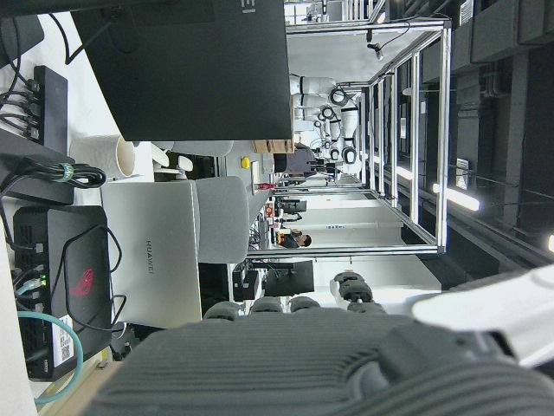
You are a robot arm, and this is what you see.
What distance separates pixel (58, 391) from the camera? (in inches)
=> 25.4 in
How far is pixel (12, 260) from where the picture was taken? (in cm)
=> 60.8 cm
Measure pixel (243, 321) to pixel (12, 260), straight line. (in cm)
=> 63.6 cm
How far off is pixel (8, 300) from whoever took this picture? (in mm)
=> 480 mm
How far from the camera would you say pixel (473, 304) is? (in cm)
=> 16.6 cm
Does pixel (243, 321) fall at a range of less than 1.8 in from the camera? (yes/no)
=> no
